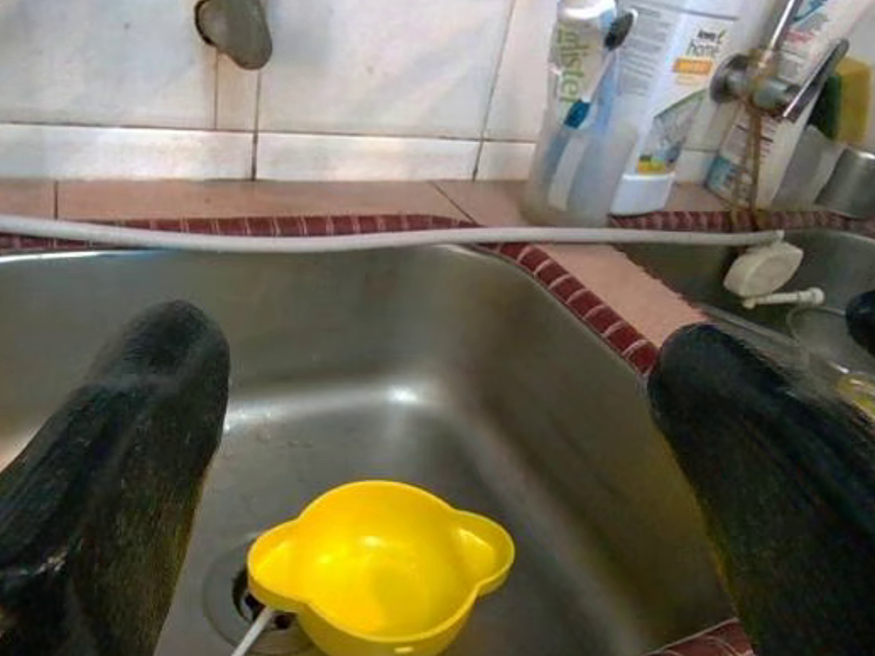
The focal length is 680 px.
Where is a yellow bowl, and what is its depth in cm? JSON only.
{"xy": [382, 568], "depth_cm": 40.2}
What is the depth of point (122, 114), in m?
0.45
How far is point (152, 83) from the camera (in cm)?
44.5
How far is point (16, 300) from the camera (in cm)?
38.7
